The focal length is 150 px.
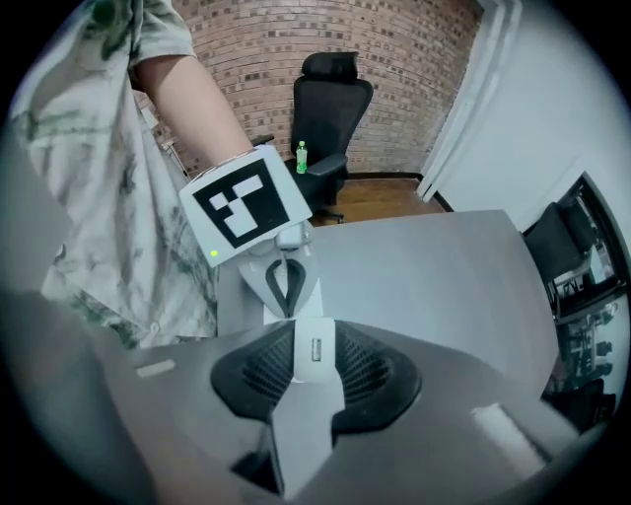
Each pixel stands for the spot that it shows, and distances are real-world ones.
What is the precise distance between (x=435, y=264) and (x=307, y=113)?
87.3 centimetres

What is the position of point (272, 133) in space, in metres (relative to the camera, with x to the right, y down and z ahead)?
(-0.331, -0.838, 0.890)

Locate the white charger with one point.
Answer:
(314,373)

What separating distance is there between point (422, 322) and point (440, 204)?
1.66 meters

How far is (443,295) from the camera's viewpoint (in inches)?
8.61

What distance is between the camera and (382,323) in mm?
201

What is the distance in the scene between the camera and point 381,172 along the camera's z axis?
1.36 m

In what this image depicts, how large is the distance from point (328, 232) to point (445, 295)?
0.815 feet

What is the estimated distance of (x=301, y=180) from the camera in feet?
2.57

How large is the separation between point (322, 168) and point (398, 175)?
1.37m

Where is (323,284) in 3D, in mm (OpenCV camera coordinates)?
(8, 54, 228)

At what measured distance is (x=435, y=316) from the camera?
7.94 inches

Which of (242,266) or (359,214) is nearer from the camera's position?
(242,266)

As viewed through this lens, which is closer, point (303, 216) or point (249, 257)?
point (303, 216)

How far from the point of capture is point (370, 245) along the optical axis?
0.27m

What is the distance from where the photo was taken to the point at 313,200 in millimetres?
708

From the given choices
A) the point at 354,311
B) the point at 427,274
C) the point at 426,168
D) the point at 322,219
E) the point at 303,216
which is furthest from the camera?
the point at 426,168

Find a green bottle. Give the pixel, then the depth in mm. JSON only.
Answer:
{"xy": [302, 156], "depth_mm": 735}

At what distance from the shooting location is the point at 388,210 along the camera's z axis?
1.21 m

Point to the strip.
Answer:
(315, 337)

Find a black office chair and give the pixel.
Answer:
(330,89)
